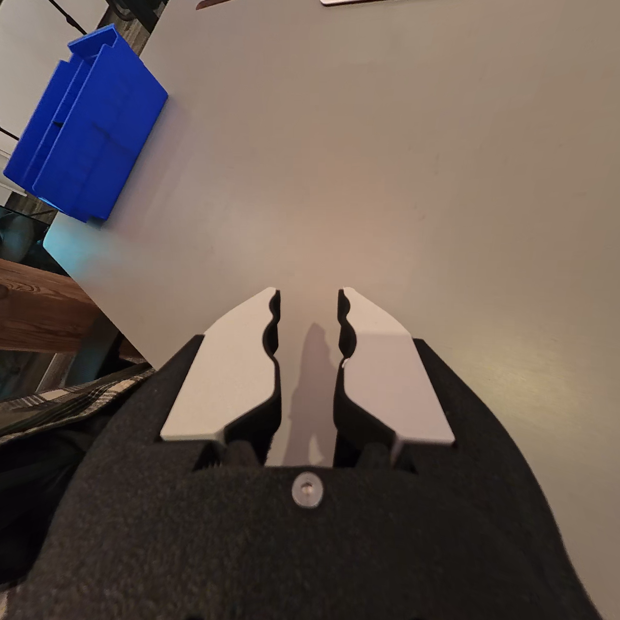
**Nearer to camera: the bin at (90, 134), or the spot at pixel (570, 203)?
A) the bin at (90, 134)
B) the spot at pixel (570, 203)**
B)

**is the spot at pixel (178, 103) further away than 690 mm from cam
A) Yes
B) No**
B)

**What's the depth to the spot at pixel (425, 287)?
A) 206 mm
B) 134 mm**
A)

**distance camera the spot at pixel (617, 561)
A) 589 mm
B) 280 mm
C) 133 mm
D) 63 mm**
C)

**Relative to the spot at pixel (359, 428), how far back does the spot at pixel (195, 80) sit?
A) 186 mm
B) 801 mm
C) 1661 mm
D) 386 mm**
D)

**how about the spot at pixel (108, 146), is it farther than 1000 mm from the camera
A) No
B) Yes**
A)

